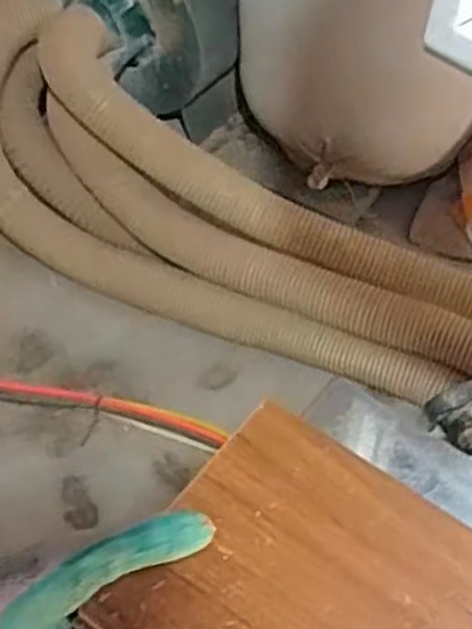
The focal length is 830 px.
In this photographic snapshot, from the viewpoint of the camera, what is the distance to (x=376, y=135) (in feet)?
6.55

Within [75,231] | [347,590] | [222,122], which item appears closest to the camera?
[347,590]

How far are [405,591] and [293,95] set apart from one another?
1809 mm

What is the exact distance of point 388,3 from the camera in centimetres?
175.9

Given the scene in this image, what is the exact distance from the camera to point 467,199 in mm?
1975

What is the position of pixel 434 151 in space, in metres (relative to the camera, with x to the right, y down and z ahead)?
(0.485, -0.396, 1.958)

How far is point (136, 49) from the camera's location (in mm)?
2021

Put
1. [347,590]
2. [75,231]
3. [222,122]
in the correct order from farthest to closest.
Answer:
[222,122], [75,231], [347,590]

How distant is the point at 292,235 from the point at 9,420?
0.70 m

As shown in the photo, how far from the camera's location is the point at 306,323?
1.82 meters

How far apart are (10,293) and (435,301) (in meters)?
0.98

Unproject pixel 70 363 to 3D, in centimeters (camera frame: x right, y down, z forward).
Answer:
(-35.8, 10.8, 188.9)

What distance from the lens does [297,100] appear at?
2098 millimetres

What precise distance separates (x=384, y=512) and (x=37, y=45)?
1674mm

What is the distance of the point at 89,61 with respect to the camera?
187.5 centimetres

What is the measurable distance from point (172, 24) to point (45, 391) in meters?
0.90

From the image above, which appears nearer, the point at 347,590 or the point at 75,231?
the point at 347,590

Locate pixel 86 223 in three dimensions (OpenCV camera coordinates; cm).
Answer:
(-34.3, -21.3, 199.4)

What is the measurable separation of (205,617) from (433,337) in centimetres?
131.2

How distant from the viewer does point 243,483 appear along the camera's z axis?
0.48 meters

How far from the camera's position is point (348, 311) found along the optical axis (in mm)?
1771

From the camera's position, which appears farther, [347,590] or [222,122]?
[222,122]
